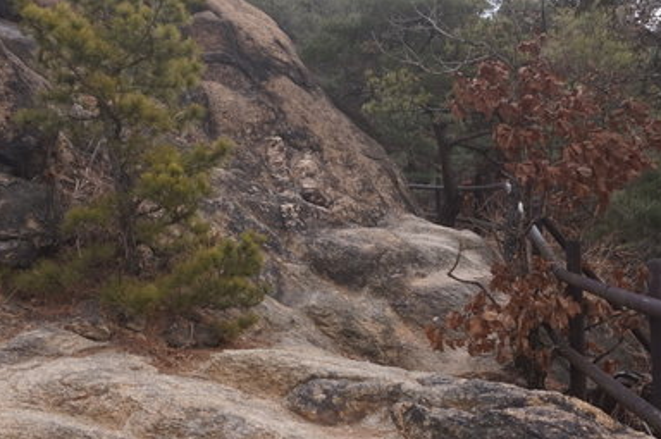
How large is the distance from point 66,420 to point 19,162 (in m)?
3.43

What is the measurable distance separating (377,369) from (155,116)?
251 cm

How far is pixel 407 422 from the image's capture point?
4.03 metres

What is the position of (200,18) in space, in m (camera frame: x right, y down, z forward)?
(-1.90, -2.94, 12.08)

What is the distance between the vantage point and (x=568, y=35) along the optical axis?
384 inches

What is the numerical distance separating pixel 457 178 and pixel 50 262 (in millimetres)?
8615

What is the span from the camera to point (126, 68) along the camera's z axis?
21.1ft

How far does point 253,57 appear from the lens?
39.1ft

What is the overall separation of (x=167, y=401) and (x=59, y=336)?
151 cm

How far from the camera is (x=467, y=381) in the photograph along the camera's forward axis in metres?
4.27

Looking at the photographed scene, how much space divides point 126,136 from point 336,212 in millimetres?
3588

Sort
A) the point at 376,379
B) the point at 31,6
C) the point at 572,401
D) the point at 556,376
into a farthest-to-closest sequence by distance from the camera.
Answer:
the point at 556,376 > the point at 31,6 > the point at 376,379 > the point at 572,401

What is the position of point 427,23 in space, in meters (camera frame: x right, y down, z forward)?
(1.64, -3.33, 14.06)

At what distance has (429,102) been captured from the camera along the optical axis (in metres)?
12.9

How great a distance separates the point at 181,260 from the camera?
611 centimetres

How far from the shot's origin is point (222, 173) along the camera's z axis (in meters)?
9.26

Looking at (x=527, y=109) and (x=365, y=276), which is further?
(x=365, y=276)

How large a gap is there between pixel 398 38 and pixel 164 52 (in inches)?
342

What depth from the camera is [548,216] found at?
5.27 m

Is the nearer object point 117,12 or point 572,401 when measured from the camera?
point 572,401

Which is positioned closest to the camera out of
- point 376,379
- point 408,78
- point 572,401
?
point 572,401

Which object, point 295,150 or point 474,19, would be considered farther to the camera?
point 474,19

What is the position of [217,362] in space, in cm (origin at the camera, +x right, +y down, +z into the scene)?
(-70, 88, 525)
